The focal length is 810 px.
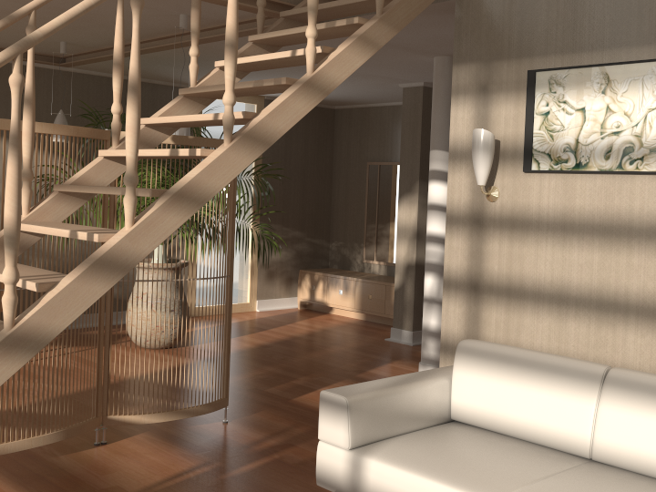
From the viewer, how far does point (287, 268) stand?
30.9ft

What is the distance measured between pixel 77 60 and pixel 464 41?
4.15 m

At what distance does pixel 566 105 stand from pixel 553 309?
3.12 feet

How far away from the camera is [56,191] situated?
3800 mm

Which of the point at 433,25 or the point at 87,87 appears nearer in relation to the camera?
the point at 433,25

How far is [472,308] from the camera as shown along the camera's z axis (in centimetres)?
409

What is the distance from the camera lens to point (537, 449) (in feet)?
10.4

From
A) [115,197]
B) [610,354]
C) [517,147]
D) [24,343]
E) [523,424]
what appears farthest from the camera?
[115,197]

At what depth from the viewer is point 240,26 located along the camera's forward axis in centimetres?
540

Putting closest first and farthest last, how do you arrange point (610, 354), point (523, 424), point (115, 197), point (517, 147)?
1. point (523, 424)
2. point (610, 354)
3. point (517, 147)
4. point (115, 197)

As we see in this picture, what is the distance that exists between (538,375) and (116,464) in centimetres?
212

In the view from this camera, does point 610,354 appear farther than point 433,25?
No

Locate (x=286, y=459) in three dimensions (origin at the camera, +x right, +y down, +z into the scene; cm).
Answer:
(-21, 109, 419)

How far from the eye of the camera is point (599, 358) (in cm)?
357

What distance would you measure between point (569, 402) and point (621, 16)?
1681 millimetres

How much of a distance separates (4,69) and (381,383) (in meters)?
5.22

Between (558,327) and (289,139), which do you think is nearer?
(558,327)

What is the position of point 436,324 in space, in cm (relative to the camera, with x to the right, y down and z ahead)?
(80, 58, 594)

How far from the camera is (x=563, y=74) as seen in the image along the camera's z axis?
12.0 feet

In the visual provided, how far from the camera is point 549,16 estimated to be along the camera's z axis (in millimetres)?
3707

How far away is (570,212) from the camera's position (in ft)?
12.0

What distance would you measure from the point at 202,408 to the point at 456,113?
2.14 m

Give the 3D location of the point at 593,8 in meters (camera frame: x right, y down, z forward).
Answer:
(1.20, -1.07, 3.54)
